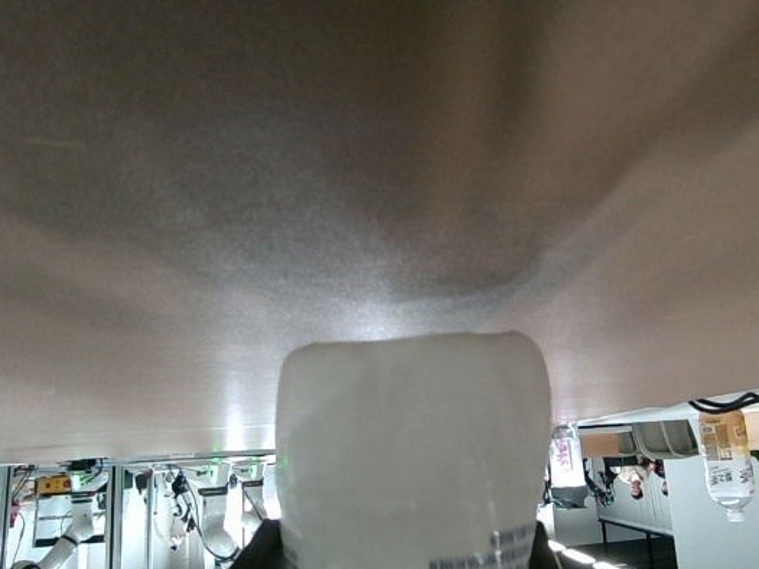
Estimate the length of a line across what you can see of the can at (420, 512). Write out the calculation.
True span ≈ 6.0 cm
Edge pixels: (282, 512), (536, 512)
Span in the image = 536 - 282 = 254 px
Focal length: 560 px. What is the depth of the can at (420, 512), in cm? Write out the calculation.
Distance = focal length × true span / span in the image = 560 × 6.0 / 254 = 13.2 cm
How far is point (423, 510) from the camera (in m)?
0.124
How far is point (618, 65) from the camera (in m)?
0.069
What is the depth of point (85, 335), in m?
0.175
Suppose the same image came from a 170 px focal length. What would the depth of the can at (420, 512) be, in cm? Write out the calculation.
Distance = focal length × true span / span in the image = 170 × 6.0 / 254 = 4.0 cm
